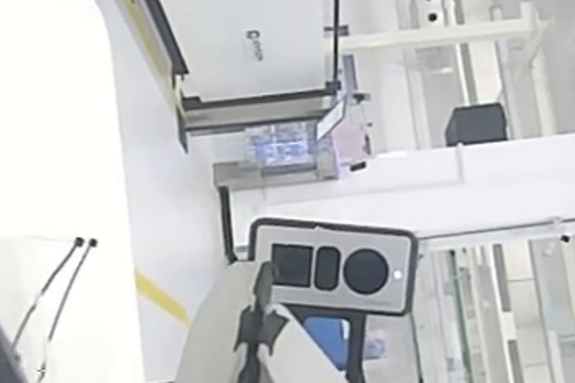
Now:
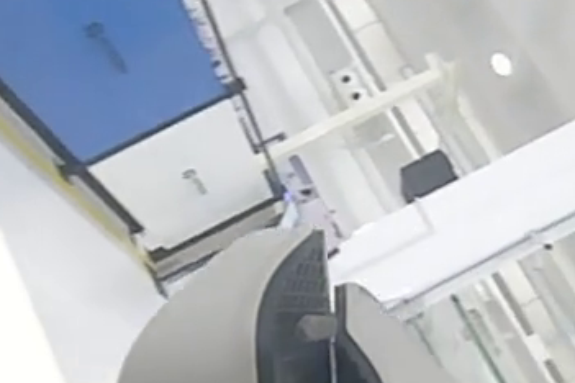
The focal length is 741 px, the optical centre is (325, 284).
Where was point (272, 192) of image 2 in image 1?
[326, 84]
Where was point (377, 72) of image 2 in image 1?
[462, 2]
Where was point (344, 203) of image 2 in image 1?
[381, 121]
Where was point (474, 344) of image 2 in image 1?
[452, 300]
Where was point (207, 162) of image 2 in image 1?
[274, 29]
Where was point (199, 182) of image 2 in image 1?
[258, 46]
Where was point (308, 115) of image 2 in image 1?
[379, 19]
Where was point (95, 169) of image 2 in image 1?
out of view
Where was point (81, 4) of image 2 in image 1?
out of view
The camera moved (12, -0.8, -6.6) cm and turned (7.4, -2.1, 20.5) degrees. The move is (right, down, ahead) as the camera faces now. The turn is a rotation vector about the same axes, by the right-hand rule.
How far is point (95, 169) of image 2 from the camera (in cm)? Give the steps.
In image 1: out of view, so can't triangulate
Depth by eye ≈ 356.1 cm
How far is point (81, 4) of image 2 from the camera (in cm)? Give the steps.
In image 1: out of view, so can't triangulate
Depth by eye ≈ 265.0 cm
